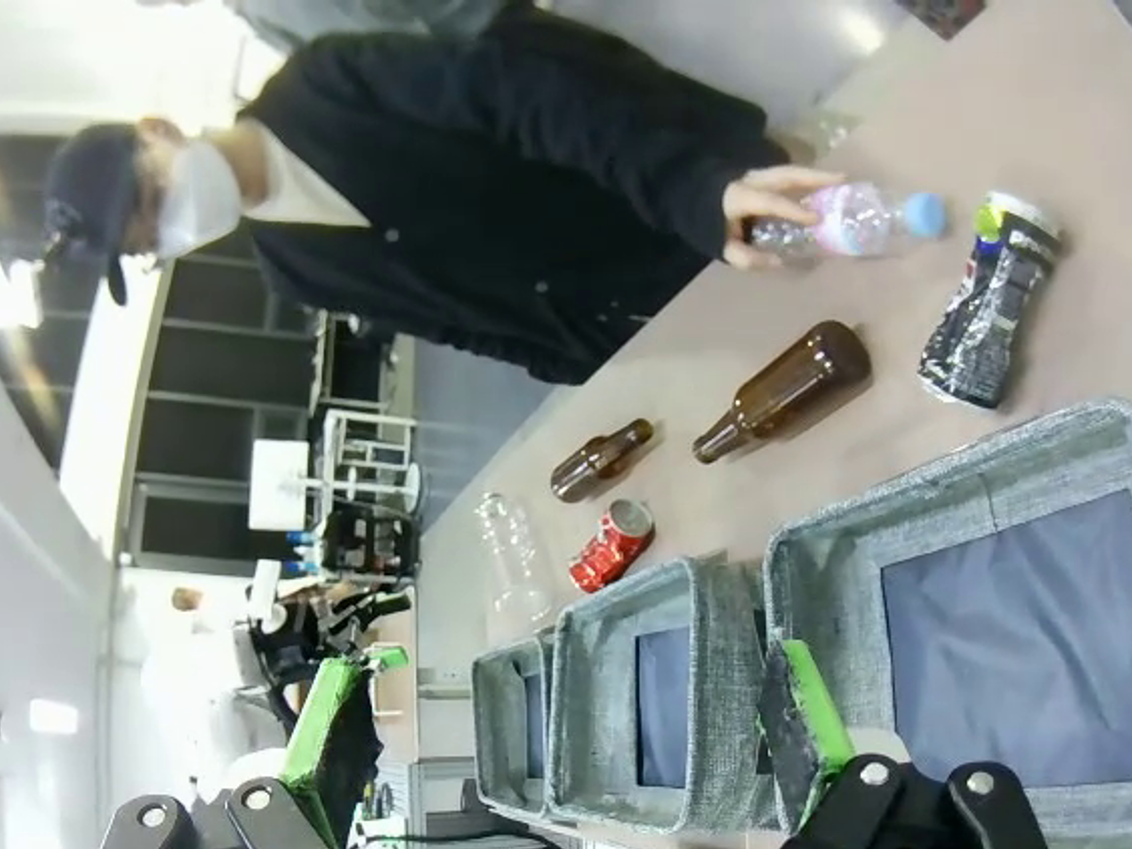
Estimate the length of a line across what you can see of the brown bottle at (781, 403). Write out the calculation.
Real size ≈ 4.8 cm
Edges: (758, 374), (796, 421)
Size in pixels = √((796 - 758)² + (421 - 374)²) = 60 px
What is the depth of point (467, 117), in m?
0.734
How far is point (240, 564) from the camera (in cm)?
527.3
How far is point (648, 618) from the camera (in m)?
0.748
